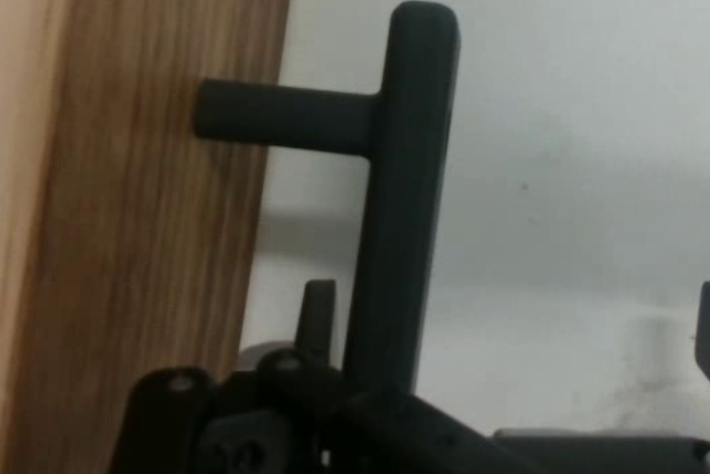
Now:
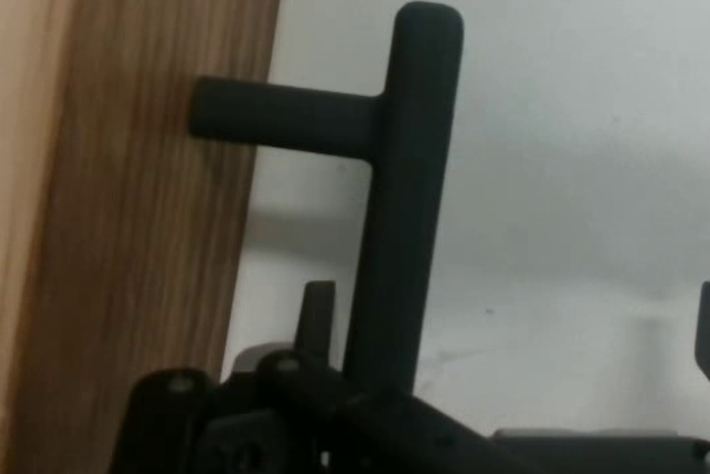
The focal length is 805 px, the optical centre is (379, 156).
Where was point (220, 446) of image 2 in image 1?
on the gripper
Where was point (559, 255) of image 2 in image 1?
out of view
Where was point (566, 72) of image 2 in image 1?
out of view
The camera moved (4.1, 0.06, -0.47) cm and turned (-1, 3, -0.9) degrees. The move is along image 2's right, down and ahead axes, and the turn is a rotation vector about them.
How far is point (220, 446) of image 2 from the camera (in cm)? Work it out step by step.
Match in image 1: it moves with the camera, so can't triangulate
Depth: about 11.4 cm
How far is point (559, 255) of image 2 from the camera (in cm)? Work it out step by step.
Match in image 1: out of view, so can't triangulate
Depth: about 23.1 cm
